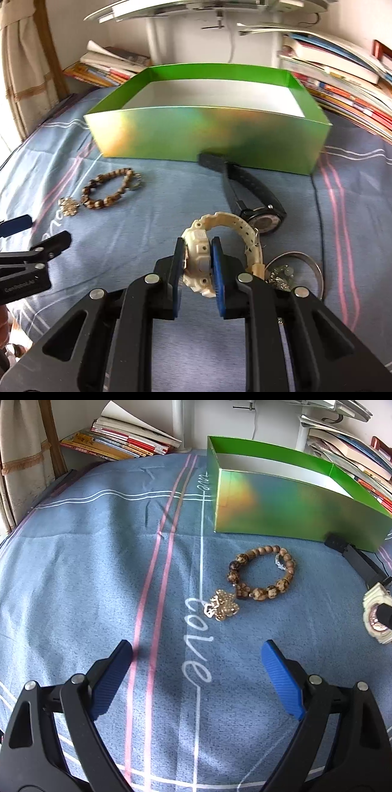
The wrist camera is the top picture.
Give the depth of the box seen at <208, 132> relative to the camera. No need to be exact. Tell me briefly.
Maybe 17 cm.
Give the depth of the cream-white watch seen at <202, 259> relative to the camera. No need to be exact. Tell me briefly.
Maybe 11 cm.
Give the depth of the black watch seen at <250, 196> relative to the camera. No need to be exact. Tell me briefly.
Maybe 18 cm.
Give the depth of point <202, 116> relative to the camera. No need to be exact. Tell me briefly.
Maybe 16 cm.
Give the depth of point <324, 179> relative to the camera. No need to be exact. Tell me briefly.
Maybe 18 cm.
